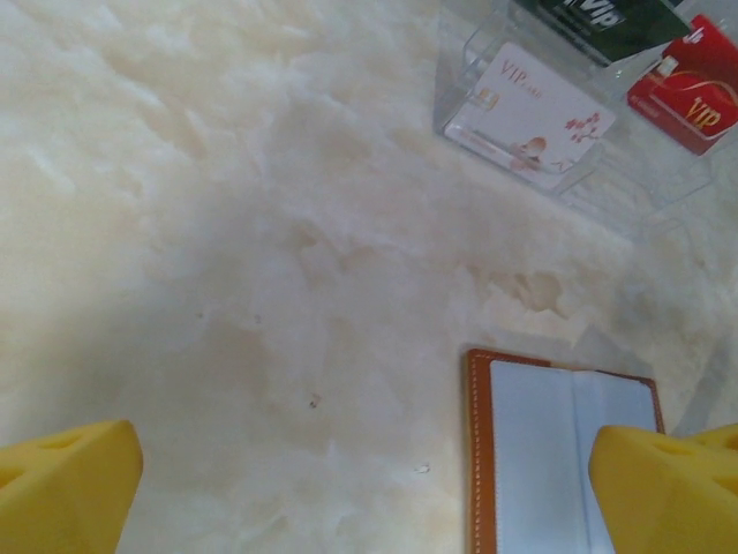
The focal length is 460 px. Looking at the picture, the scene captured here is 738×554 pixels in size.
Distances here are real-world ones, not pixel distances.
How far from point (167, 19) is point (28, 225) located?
10.5cm

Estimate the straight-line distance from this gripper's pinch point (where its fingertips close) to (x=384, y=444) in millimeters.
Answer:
97

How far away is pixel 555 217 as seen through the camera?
28.8cm

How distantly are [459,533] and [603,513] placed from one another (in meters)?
0.117

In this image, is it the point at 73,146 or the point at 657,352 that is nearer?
the point at 73,146

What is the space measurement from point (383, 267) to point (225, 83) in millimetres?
105

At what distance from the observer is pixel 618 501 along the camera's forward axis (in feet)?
0.279

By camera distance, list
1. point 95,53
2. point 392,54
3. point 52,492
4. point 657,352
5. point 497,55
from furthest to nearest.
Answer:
point 657,352, point 392,54, point 497,55, point 95,53, point 52,492

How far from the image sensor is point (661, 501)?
7.3 centimetres

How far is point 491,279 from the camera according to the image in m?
0.243

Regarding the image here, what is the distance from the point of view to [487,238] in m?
0.250

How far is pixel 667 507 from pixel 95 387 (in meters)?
0.148

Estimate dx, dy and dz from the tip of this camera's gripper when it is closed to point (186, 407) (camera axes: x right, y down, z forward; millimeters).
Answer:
(-60, 8, 58)

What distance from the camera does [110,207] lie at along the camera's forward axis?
0.156 meters

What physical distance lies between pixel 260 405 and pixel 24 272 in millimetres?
86

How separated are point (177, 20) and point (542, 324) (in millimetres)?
233

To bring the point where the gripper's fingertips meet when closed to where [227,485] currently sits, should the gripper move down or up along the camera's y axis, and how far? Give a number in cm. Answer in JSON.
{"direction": "down", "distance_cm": 3.4}

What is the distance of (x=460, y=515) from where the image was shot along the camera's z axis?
193 millimetres

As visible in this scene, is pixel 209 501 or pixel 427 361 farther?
pixel 427 361

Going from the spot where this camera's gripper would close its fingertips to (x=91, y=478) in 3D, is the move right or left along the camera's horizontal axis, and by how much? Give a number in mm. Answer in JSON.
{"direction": "left", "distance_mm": 48}

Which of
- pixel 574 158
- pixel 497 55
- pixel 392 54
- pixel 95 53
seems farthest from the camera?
pixel 574 158

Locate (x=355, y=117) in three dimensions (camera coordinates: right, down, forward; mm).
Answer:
(-3, -81, 225)

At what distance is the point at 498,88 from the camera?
236 millimetres

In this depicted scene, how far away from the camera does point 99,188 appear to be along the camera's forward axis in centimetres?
15.6

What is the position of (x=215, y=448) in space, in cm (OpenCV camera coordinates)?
(-4.9, 5.6, 15.2)

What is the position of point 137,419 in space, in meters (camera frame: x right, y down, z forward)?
(-0.071, 0.044, 0.143)

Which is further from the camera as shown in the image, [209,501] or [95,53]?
[95,53]
